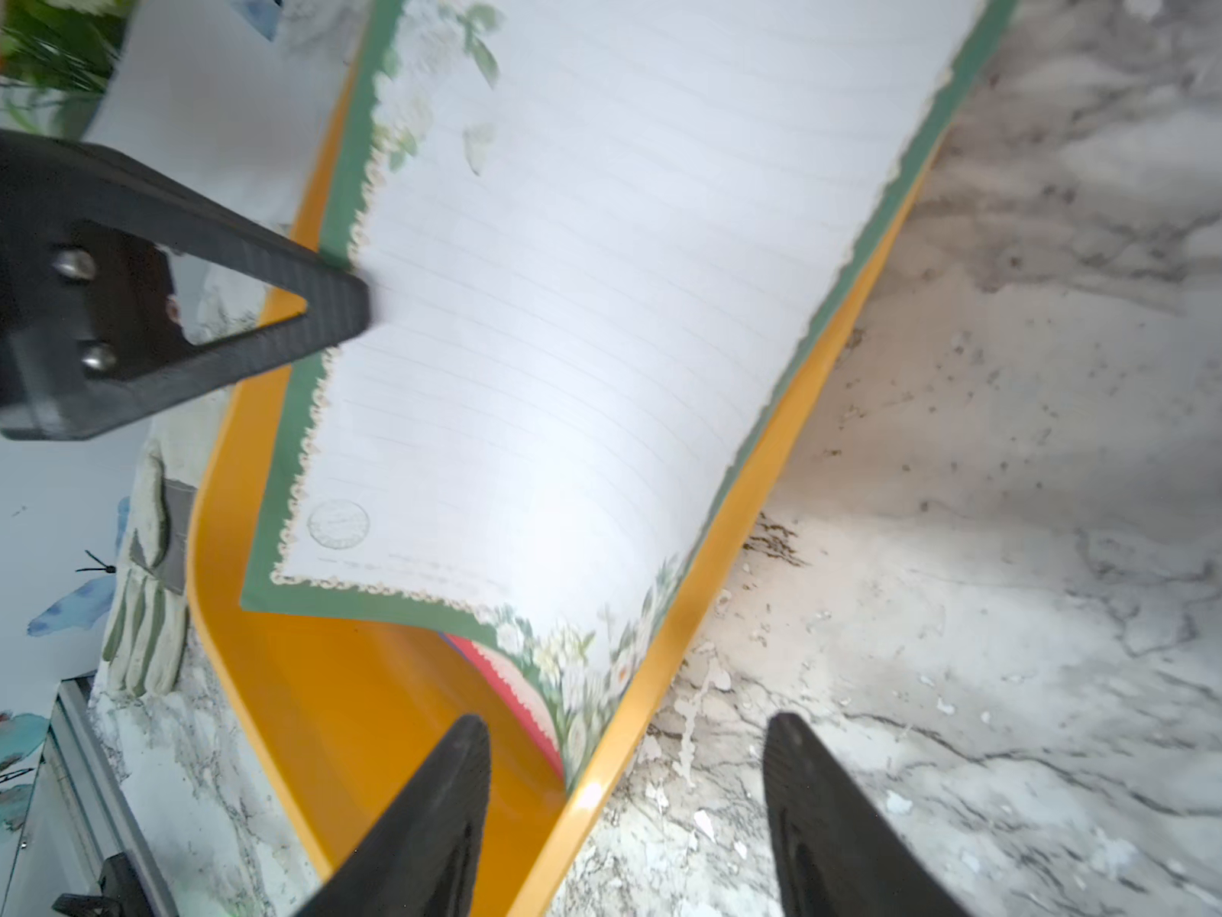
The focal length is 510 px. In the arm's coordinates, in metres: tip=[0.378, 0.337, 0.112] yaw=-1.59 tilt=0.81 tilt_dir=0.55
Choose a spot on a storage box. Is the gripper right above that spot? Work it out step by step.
Storage box: at (350, 715)
Going straight down, the gripper lands at: (757, 661)
Gap right in the picture ≈ -0.167 m
Gap up in the picture ≈ -0.030 m
Picture right, in the arm's axes = (cos(yaw), sin(yaw)) = (cos(-1.59), sin(-1.59)) = (-0.019, -1.000)
Picture up, in the arm's axes = (-sin(yaw), cos(yaw)) = (1.000, -0.019)
Move = gap right * picture right + gap up * picture up = -0.167 * (-0.019, -1.000) + (-0.030) * (1.000, -0.019) = (-0.027, 0.168) m
Target = tip + move = (0.378, 0.337) + (-0.027, 0.168) = (0.351, 0.505) m
Distance to move = sqrt((-0.027)^2 + 0.168^2) = 0.170 m
Lined up (within 0.02 m)? 0.170 >= 0.02, so no
